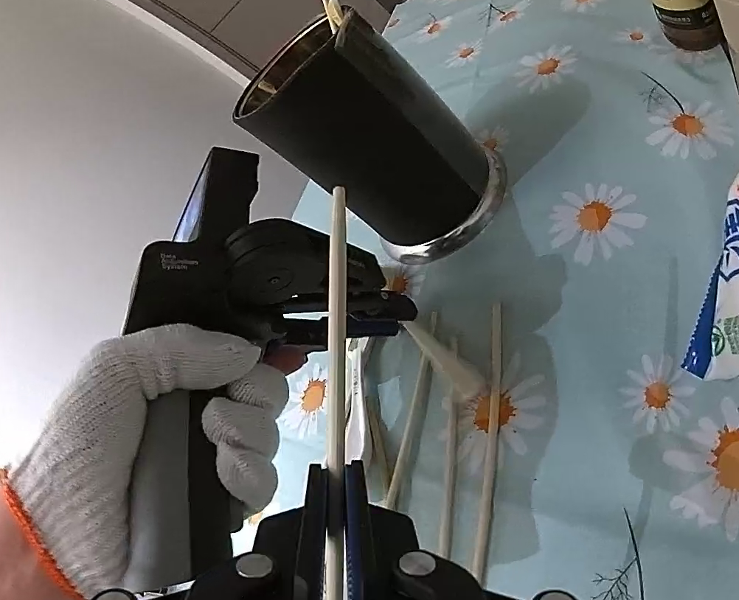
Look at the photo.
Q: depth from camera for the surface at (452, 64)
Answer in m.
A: 0.452 m
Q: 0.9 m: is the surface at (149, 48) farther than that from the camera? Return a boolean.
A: true
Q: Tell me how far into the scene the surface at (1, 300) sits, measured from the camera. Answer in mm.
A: 1029 mm
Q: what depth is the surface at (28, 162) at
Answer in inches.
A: 42.9 in
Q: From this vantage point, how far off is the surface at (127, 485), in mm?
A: 129 mm
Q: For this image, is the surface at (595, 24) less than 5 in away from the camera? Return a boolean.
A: false
